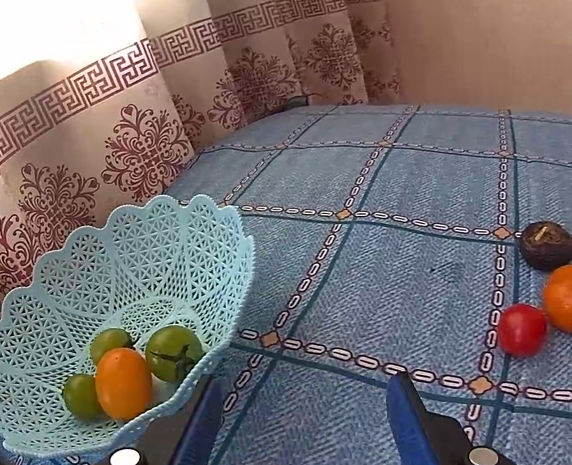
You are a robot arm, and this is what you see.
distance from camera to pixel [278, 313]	25.0 centimeters
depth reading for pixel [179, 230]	30.2 centimeters
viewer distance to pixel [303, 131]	50.1 centimeters
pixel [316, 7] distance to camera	69.6 centimeters
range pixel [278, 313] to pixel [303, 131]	31.2 centimeters
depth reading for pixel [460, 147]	37.2 centimeters
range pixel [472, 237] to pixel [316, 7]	63.0 centimeters
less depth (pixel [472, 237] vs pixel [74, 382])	pixel [74, 382]
